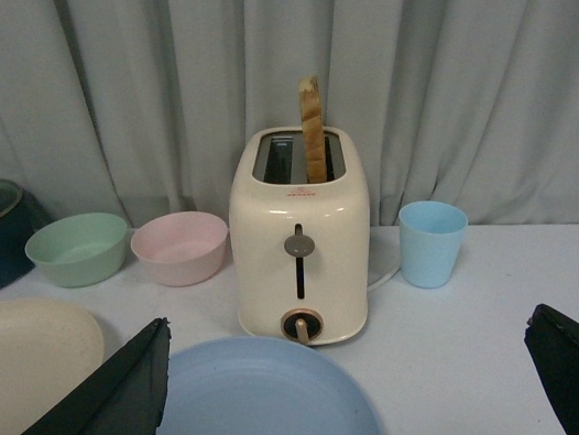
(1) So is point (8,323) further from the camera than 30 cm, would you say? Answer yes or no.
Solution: Yes.
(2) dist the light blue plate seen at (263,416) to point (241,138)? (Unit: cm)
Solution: 32.5 cm.
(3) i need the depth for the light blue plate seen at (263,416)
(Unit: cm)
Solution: 36.2 cm.
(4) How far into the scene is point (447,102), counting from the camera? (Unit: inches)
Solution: 19.8 in.
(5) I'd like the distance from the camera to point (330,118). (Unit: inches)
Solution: 20.7 in.
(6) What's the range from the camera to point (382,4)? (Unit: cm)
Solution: 44.3 cm.
